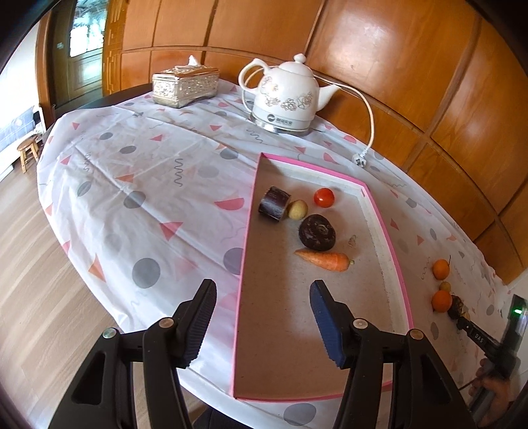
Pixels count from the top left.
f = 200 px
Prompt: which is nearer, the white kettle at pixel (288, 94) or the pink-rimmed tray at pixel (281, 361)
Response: Closer: the pink-rimmed tray

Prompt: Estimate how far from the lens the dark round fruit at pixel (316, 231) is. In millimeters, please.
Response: Depth: 213 mm.

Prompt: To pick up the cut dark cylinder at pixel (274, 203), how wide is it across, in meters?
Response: It measures about 0.027 m.

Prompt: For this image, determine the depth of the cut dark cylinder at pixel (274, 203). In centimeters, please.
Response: Maybe 21.5 cm.

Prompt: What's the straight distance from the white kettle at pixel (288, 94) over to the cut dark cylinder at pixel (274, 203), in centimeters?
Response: It comes to 28.3 cm.

